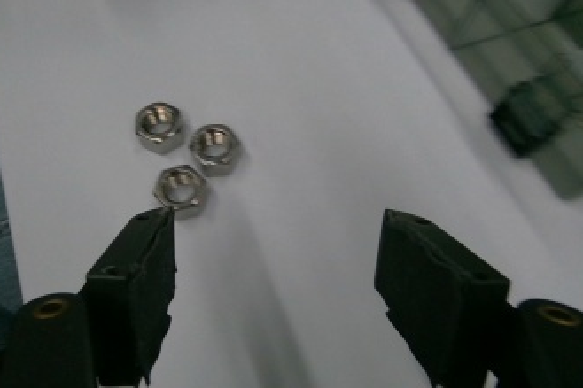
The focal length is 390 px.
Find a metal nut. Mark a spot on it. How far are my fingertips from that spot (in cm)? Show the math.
Where the fingertips would meet: pixel (269, 227), depth ≈ 11.2 cm
Metal nut: pixel (215, 142), depth ≈ 18.5 cm
Forward = object depth - fingertip depth = 18.5 - 11.2 = 7.3 cm
Right of the fingertips ≈ -2.0 cm
Down from the fingertips ≈ -3.7 cm
Straight-line distance = √(forward² + right² + down²) = √(7.3² + (-2.0)² + (-3.7)²) = 8.4 cm
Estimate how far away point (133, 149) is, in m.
0.19
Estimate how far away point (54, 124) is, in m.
0.19
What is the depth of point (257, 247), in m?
0.17
